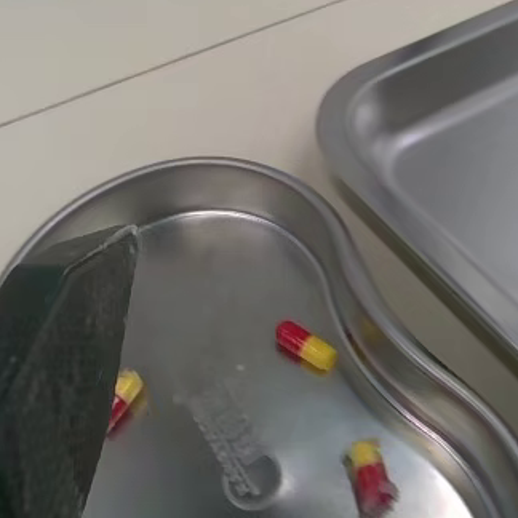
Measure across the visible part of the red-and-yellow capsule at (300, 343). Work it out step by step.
True size ≈ 1.8 cm
Edge pixels: (277, 331), (334, 361)
Apparent size = √((334 − 277)² + (361 − 331)²) = 64 px
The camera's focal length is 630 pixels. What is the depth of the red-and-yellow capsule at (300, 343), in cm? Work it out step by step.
Depth = focal length × true size / apparent size = 630 × 1.8 / 64 = 17.7 cm
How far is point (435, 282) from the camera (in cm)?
17.8
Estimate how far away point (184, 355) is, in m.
0.177
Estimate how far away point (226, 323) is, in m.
0.183
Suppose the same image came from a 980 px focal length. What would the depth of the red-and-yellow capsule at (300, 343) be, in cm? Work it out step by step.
Depth = focal length × true size / apparent size = 980 × 1.8 / 64 = 27.6 cm
